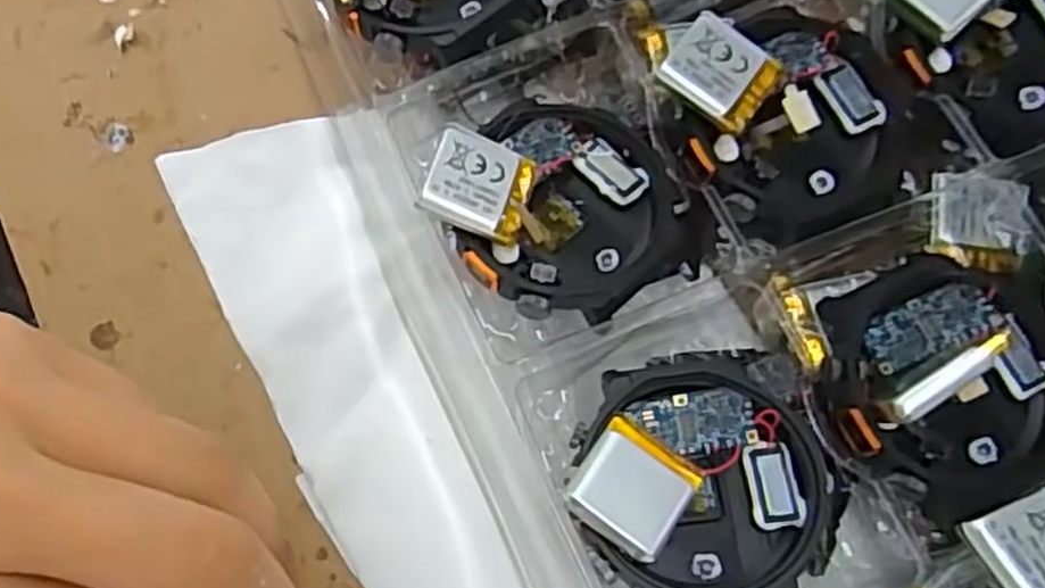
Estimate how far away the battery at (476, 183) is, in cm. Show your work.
Opposite edges: (422, 180), (523, 220)
True span ≈ 2.4 cm
Apparent span = √((523 − 422)² + (220 − 180)²) = 109 px
Focal length ≈ 860 px
Distance = focal length × true span / apparent span = 860 × 2.4 / 109 = 18.9 cm
